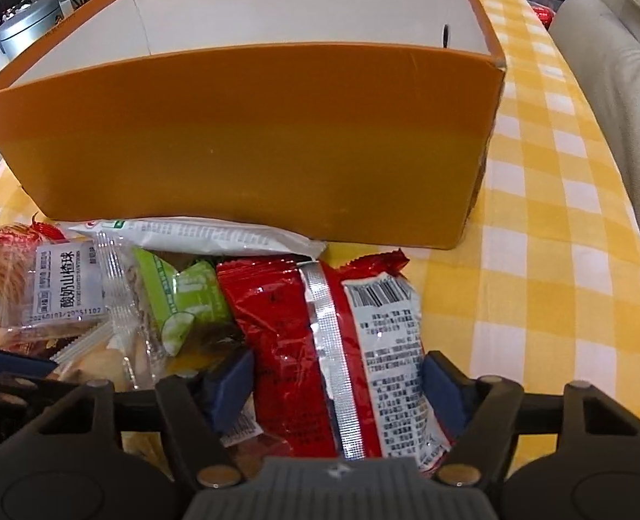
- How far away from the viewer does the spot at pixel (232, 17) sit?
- Roughly 320 millimeters.
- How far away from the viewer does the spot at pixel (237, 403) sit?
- Roughly 111 millimeters.
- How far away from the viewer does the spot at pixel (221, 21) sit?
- Roughly 323 millimeters.
